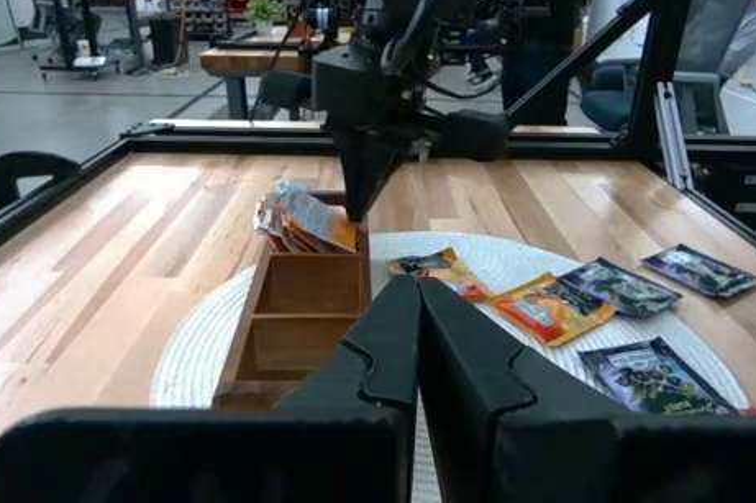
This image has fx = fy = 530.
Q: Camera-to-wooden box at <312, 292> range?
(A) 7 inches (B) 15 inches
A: B
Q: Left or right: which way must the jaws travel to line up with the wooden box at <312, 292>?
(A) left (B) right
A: A
